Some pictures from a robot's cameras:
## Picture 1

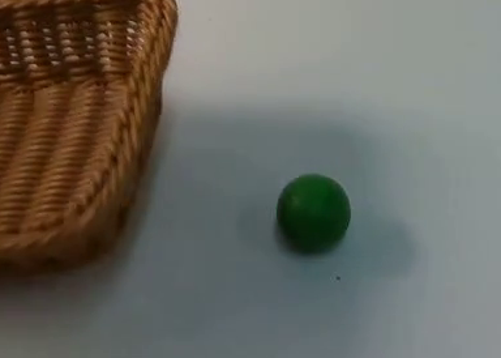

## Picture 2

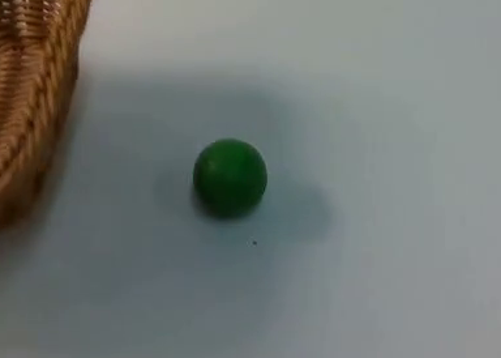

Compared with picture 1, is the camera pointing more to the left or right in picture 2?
right
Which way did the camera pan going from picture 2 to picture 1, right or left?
left
